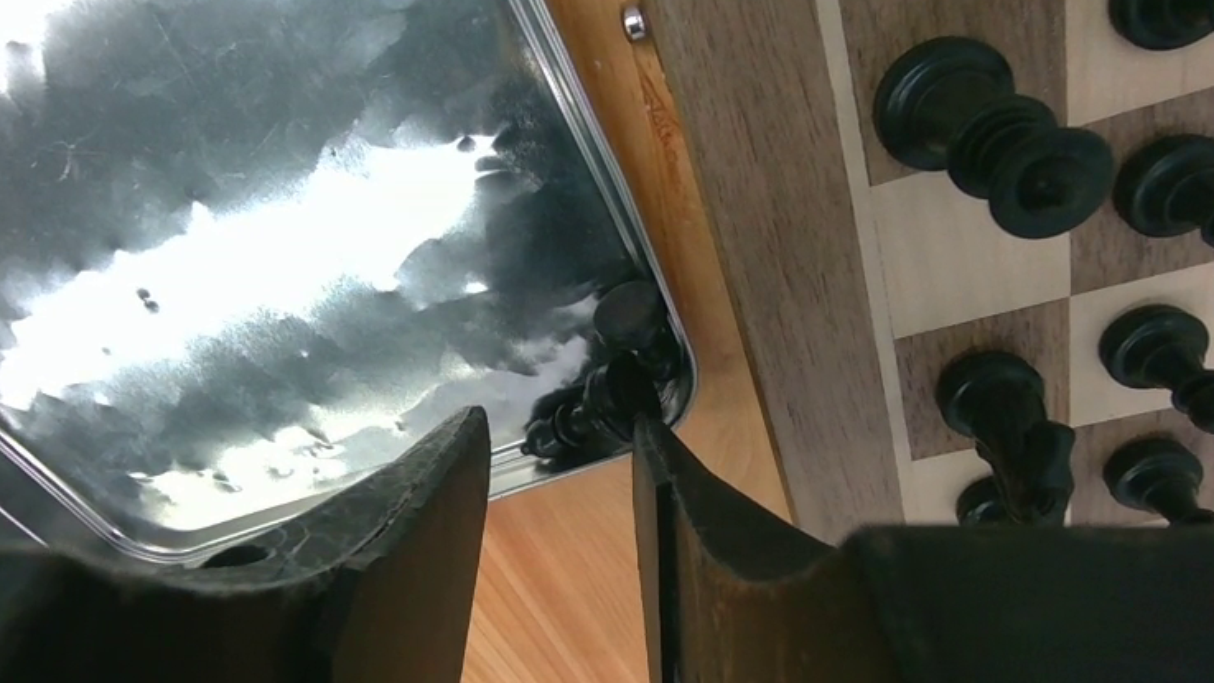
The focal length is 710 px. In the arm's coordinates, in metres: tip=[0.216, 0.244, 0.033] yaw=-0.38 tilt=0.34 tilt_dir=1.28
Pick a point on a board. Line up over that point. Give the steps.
Board: at (959, 290)
Going straight down, the gripper lands at: (563, 376)
Error right in the image: about 0.072 m
Error up in the image: about 0.035 m
Image right, in the arm's axes = (cos(yaw), sin(yaw)) = (cos(-0.38), sin(-0.38)) = (0.929, -0.371)
Image up, in the arm's axes = (-sin(yaw), cos(yaw)) = (0.371, 0.929)
Move = error right * image right + error up * image up = 0.072 * (0.929, -0.371) + 0.035 * (0.371, 0.929) = (0.080, 0.006) m
New position = tip + move = (0.216, 0.244) + (0.080, 0.006) = (0.296, 0.250) m
Distance to move = sqrt(0.080^2 + 0.006^2) = 0.080 m
Lined up already (within 0.02 m)? 0.080 >= 0.02, so no
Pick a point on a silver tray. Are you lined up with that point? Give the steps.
Silver tray: at (270, 236)
Going straight down, the gripper lands at: (563, 376)
Error right in the image: about -0.062 m
Error up in the image: about 0.034 m
Image right, in the arm's axes = (cos(yaw), sin(yaw)) = (cos(-0.38), sin(-0.38)) = (0.929, -0.371)
Image up, in the arm's axes = (-sin(yaw), cos(yaw)) = (0.371, 0.929)
Move = error right * image right + error up * image up = -0.062 * (0.929, -0.371) + 0.034 * (0.371, 0.929) = (-0.045, 0.055) m
New position = tip + move = (0.216, 0.244) + (-0.045, 0.055) = (0.171, 0.299) m
Distance to move = sqrt((-0.045)^2 + 0.055^2) = 0.071 m
Lined up (within 0.02 m)? 0.071 >= 0.02, so no
